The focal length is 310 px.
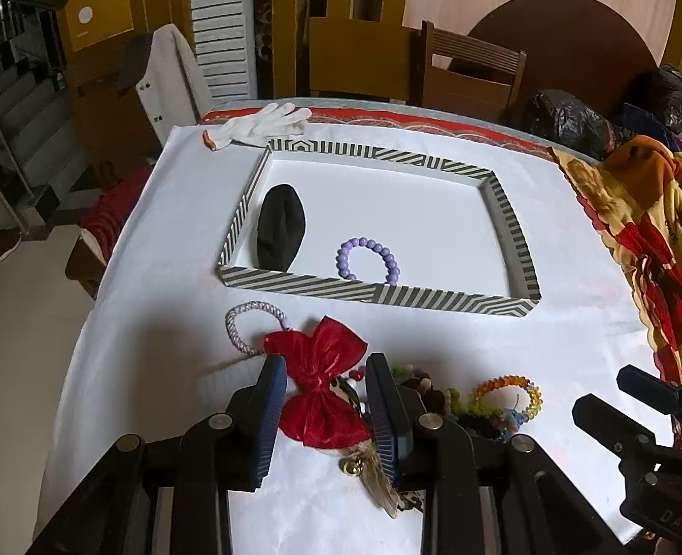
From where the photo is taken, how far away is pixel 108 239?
722mm

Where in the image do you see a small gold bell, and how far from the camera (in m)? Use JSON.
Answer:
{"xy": [351, 465], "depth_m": 0.210}

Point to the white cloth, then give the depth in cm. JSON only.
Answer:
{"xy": [454, 348], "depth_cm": 28.4}

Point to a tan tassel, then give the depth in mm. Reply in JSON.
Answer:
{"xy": [380, 488], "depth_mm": 199}

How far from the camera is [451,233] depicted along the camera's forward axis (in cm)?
37.0

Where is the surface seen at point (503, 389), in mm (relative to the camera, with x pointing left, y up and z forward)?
(-160, -108, 262)

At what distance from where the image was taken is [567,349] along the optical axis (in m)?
0.291

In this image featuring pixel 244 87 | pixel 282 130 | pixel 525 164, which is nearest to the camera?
pixel 282 130

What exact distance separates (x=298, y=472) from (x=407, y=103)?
108.3 centimetres

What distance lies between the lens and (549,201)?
0.457 metres

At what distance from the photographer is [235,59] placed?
84.7 centimetres

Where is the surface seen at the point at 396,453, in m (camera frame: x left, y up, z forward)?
(-0.015, -0.046, 0.071)

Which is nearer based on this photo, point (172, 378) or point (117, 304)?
point (172, 378)

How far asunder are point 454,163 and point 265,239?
29.7 centimetres

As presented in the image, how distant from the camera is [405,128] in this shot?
52.8 cm

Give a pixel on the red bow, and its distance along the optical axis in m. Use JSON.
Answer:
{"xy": [322, 383], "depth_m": 0.222}

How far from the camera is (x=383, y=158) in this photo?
415 millimetres

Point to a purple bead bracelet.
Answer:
(370, 259)

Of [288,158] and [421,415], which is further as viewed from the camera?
[288,158]

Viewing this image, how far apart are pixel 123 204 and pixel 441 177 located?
0.934m

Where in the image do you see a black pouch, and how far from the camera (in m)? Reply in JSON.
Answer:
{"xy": [279, 234], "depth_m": 0.291}

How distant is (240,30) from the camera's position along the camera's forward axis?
75.7 centimetres

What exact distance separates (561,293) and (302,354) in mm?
341
